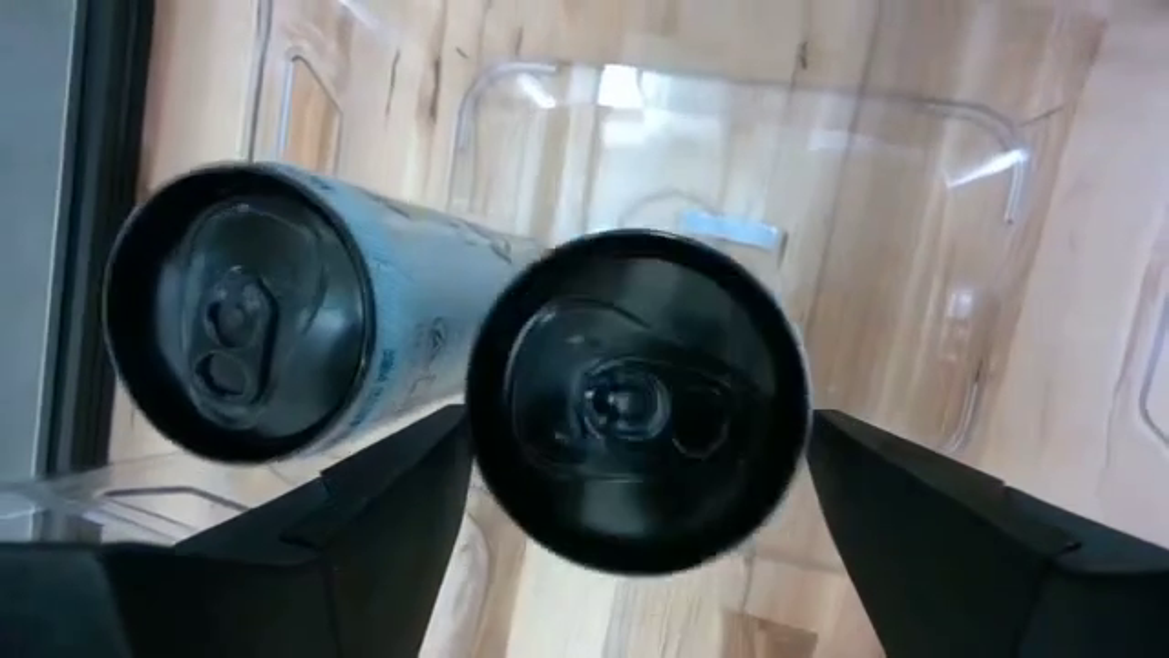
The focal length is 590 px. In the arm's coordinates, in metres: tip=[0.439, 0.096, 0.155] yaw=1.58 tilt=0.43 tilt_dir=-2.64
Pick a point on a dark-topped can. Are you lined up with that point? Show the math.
Dark-topped can: at (638, 406)
Spot straight below the gripper: (644, 438)
Gap right in the picture ≈ -0.001 m
Gap up in the picture ≈ 0.006 m
Picture right, in the arm's axes = (cos(yaw), sin(yaw)) = (cos(1.58), sin(1.58)) = (-0.009, 1.000)
Picture up, in the arm's axes = (-sin(yaw), cos(yaw)) = (-1.000, -0.009)
Move = gap right × picture right + gap up × picture up = -0.001 × (-0.009, 1.000) + 0.006 × (-1.000, -0.009) = (-0.006, -0.001) m
Target = tip + move = (0.439, 0.096) + (-0.006, -0.001) = (0.433, 0.095) m
Distance to move = √((-0.006)² + (-0.001)²) = 0.006 m
Lined up (within 0.02 m)? 0.006 < 0.02, so yes
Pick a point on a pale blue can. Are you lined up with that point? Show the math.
Pale blue can: at (274, 313)
Spot straight below the gripper: (644, 438)
Gap right in the picture ≈ -0.064 m
Gap up in the picture ≈ 0.023 m
Picture right, in the arm's axes = (cos(yaw), sin(yaw)) = (cos(1.58), sin(1.58)) = (-0.009, 1.000)
Picture up, in the arm's axes = (-sin(yaw), cos(yaw)) = (-1.000, -0.009)
Move = gap right × picture right + gap up × picture up = -0.064 × (-0.009, 1.000) + 0.023 × (-1.000, -0.009) = (-0.022, -0.064) m
Target = tip + move = (0.439, 0.096) + (-0.022, -0.064) = (0.417, 0.032) m
Distance to move = √((-0.022)² + (-0.064)²) = 0.068 m
Lined up (within 0.02 m)? 0.068 ≥ 0.02, so no
